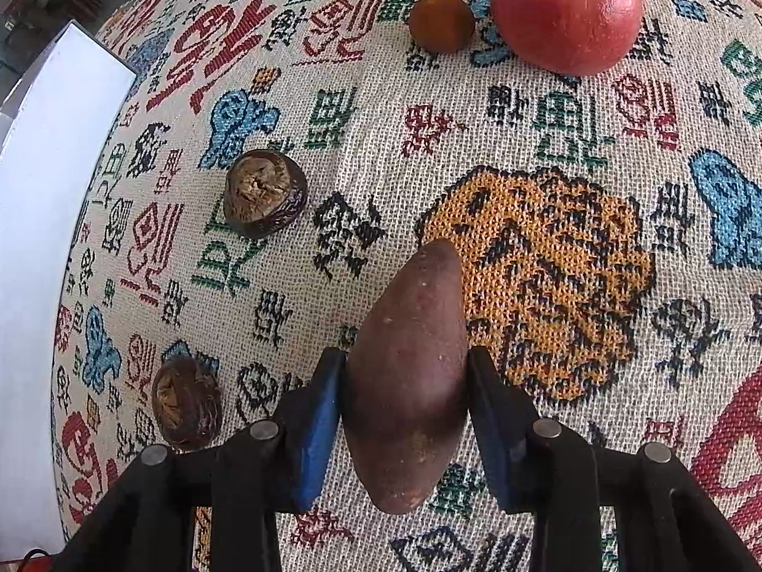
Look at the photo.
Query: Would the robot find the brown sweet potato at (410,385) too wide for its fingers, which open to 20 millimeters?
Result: Yep.
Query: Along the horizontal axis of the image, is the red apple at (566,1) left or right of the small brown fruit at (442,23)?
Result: Right.
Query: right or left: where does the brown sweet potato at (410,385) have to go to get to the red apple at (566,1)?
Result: Right.
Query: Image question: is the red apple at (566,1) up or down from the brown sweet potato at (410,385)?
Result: Up.
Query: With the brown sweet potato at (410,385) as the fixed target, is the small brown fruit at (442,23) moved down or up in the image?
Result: Down.
